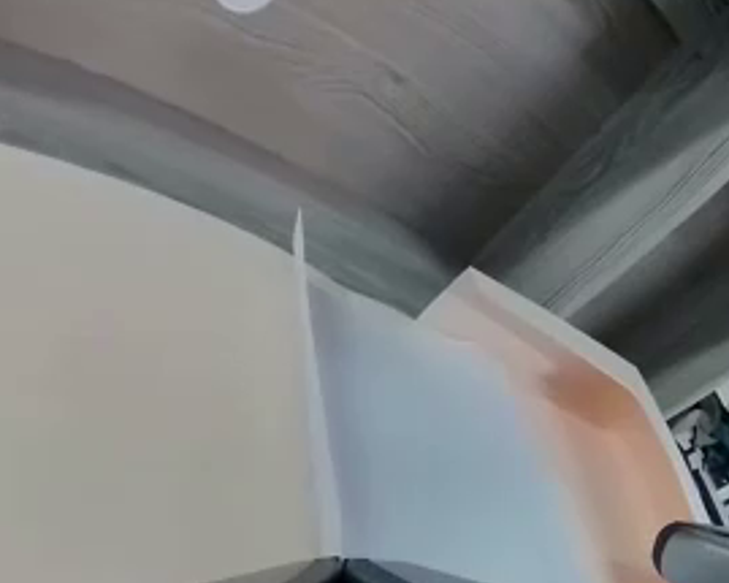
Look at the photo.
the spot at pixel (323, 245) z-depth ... 11.2 inches.
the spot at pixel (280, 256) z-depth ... 9.2 inches.
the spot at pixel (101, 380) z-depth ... 5.1 inches.
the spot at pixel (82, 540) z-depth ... 3.6 inches.
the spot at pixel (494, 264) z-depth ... 15.3 inches.
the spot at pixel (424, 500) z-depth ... 7.2 inches.
